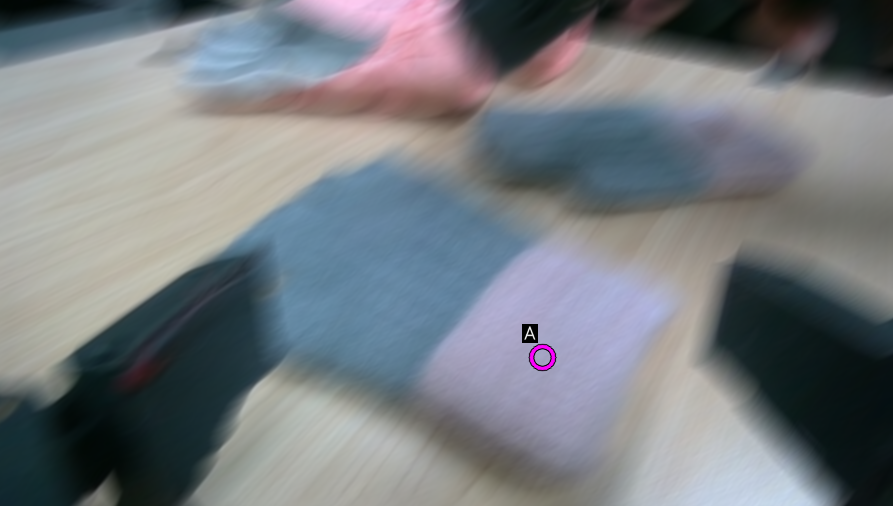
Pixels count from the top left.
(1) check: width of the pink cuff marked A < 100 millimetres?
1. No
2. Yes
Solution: 2
